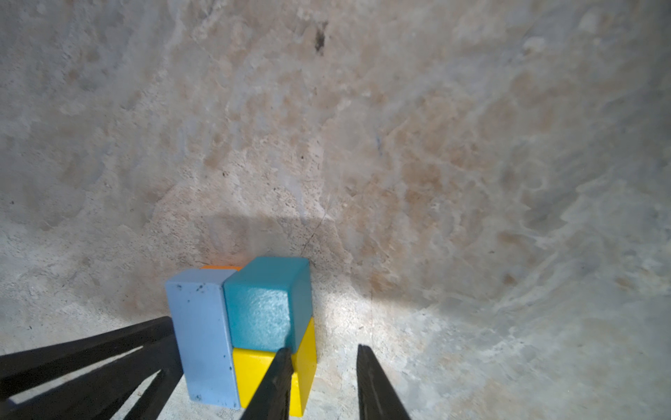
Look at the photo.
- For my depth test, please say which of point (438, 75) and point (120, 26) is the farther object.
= point (120, 26)
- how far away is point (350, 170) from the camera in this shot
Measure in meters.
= 0.107
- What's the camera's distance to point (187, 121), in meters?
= 0.117
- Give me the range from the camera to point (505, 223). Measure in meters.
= 0.098
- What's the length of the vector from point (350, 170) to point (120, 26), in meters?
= 0.128
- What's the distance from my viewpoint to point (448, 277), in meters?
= 0.108
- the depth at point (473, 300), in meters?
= 0.108
